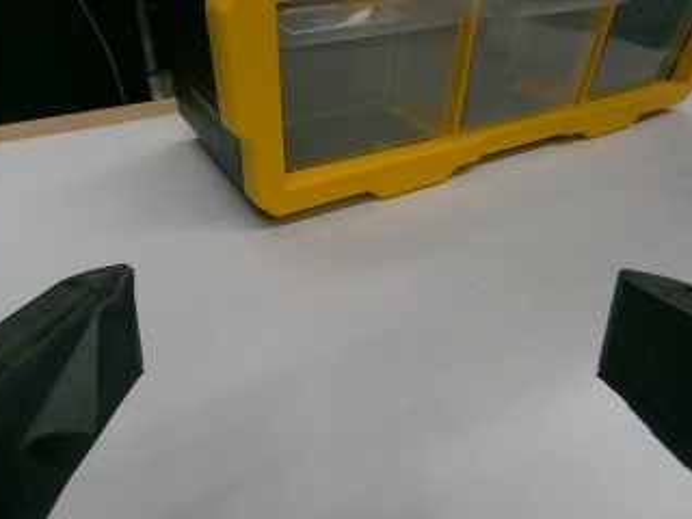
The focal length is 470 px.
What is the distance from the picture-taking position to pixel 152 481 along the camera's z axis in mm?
142

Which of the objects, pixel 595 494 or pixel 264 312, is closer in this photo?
pixel 595 494

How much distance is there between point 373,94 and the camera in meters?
0.255

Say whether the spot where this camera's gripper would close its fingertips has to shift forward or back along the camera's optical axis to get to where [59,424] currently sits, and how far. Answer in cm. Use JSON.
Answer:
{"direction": "back", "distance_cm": 5.0}

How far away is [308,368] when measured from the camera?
0.182m

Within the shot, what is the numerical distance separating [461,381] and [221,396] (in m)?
0.090

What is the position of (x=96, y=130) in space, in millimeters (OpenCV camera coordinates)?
(-199, -103, 364)

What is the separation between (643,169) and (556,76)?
8.9 cm

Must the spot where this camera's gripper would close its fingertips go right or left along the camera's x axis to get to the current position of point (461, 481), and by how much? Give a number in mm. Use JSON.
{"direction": "right", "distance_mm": 32}

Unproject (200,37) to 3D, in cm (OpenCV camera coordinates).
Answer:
(-7.1, -10.8, 22.5)

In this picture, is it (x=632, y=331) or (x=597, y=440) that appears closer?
(x=632, y=331)

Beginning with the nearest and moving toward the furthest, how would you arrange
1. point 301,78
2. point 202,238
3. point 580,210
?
point 301,78 < point 202,238 < point 580,210

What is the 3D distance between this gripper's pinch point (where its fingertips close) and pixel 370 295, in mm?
104

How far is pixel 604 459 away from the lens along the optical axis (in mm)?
156

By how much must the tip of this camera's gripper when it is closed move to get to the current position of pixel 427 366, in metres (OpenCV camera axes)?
(0.028, 0.034, 0.071)

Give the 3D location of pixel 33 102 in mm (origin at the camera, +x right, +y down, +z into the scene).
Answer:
(-995, -499, 1436)

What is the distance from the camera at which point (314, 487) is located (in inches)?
5.66

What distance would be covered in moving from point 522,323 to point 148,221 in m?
0.202

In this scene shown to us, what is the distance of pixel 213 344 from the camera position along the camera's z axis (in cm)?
18.9

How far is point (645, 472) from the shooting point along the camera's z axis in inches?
6.03

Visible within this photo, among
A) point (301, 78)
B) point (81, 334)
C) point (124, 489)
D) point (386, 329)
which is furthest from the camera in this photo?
point (301, 78)

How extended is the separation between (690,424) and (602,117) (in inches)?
13.68

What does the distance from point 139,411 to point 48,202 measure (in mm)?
180

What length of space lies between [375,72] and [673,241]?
0.610ft

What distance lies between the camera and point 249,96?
0.208 meters

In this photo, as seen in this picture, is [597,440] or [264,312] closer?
[597,440]

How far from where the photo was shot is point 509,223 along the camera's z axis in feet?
0.895
